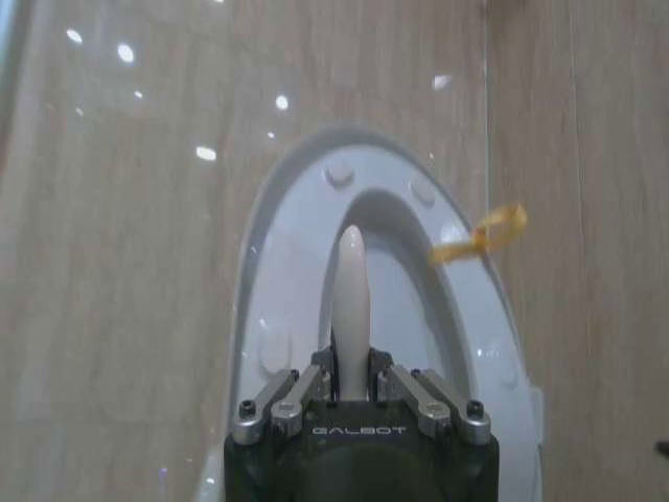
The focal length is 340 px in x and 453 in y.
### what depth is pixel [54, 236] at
Roughly 58.4 cm

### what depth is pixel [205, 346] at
Roughly 64.2 cm

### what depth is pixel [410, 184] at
Roughly 51.8 cm

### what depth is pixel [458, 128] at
Roughly 95.0 cm

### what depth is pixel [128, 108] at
Roughly 67.0 cm

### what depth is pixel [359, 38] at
Roughly 90.9 cm

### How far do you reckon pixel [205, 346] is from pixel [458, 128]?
Roughly 77.8 cm

